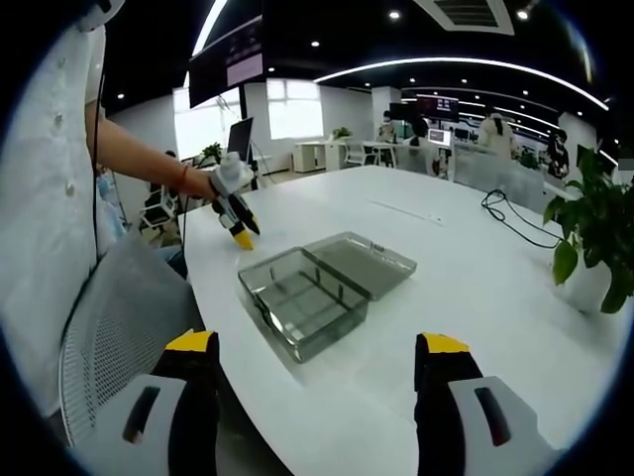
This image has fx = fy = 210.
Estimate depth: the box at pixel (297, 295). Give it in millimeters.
312 millimeters
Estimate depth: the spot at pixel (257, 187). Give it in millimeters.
1119 millimeters
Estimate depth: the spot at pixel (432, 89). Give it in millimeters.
4081 millimeters
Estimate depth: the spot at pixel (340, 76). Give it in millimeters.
4451 millimeters
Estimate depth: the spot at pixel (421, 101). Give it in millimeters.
2011 millimeters
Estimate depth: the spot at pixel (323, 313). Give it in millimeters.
275 millimeters
